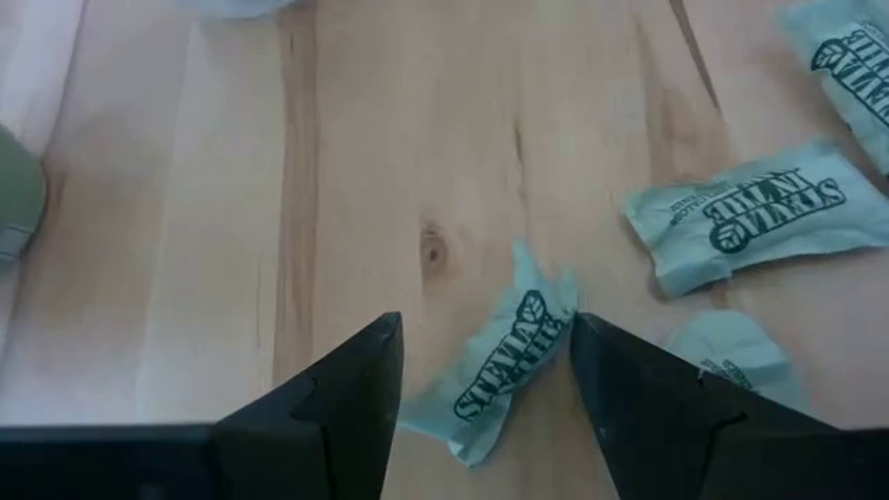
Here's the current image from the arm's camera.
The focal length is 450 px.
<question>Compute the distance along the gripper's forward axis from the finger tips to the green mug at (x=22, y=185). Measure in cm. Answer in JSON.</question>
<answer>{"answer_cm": 5.3}</answer>
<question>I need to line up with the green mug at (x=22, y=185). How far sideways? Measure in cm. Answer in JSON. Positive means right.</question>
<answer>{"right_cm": -15.4}</answer>
